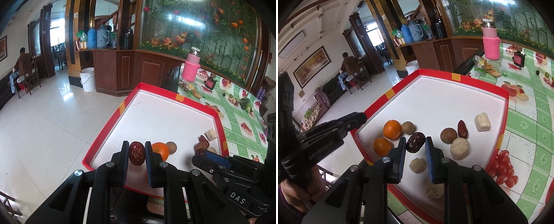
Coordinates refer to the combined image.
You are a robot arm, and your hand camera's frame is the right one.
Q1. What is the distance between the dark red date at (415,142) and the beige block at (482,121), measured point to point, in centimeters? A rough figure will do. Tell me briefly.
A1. Just about 11cm.

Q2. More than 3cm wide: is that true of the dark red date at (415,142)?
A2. nope

